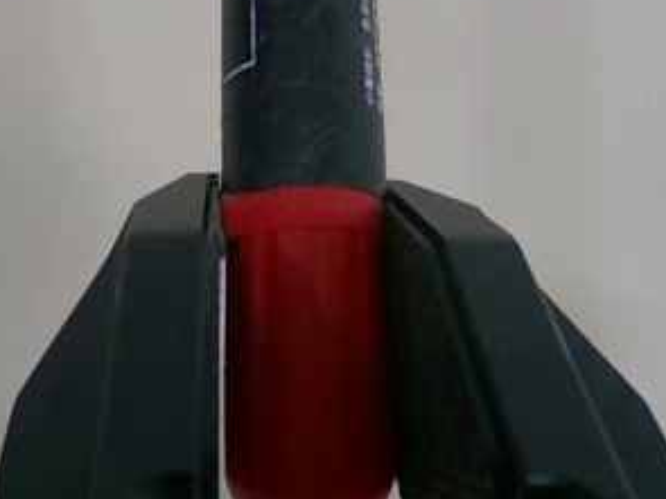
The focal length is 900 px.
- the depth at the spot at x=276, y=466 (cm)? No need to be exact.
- 9 centimeters
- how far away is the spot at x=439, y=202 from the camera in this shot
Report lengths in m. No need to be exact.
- 0.09 meters
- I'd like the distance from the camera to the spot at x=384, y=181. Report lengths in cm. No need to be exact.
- 9 centimeters
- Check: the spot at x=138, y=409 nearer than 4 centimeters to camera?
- No
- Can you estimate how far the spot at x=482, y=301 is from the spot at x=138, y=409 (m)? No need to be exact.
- 0.03 meters
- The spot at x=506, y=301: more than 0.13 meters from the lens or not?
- No
